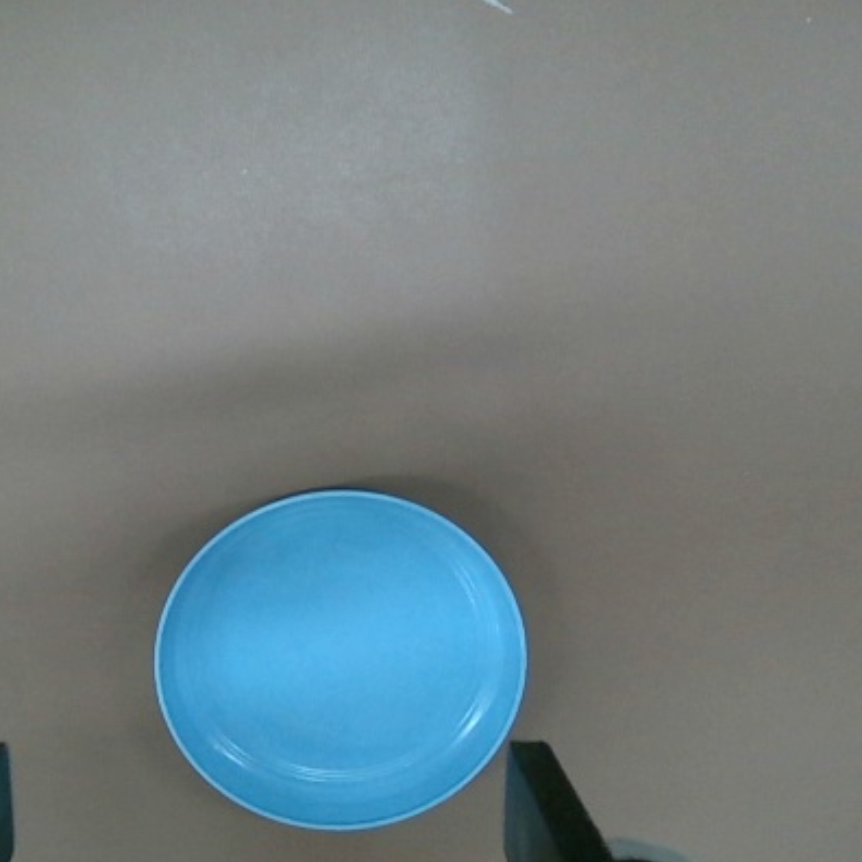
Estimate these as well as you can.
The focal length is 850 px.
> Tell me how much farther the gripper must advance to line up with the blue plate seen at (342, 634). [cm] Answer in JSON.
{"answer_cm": 30.0}
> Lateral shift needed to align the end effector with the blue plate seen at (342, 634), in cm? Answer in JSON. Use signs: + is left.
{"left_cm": -2.6}
